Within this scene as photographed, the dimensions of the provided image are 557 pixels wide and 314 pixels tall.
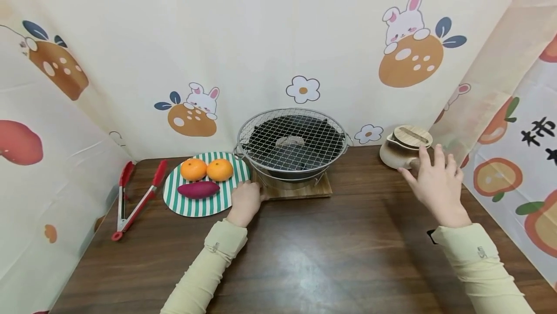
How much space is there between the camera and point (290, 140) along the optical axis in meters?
0.486

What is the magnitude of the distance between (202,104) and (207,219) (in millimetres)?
328

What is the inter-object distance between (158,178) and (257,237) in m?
0.334

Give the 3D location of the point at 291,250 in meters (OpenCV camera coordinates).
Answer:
(0.030, 0.237, 0.465)

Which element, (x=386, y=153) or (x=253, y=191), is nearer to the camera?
(x=253, y=191)

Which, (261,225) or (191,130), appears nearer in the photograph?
(261,225)

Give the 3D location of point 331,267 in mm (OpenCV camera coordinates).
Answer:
(114, 264, 438)

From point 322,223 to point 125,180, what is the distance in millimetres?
571

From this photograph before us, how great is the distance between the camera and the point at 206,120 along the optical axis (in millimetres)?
564

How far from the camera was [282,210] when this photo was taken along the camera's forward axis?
0.535 meters

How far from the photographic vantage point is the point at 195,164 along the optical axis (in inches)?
22.81

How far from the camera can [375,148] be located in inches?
27.27

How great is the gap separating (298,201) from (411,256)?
0.285 metres

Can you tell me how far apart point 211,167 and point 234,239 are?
0.268m

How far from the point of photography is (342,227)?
500mm

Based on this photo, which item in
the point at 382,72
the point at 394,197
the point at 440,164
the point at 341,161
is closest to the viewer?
the point at 440,164

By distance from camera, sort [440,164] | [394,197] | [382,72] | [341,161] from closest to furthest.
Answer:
[440,164]
[382,72]
[394,197]
[341,161]

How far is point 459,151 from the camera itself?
57.7cm

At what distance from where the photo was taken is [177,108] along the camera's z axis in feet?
1.748

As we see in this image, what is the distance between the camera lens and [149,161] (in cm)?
67.7

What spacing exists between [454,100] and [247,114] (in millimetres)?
572

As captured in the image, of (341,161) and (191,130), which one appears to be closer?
(191,130)

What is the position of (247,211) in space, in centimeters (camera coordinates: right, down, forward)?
(-6.4, 12.5, 42.1)
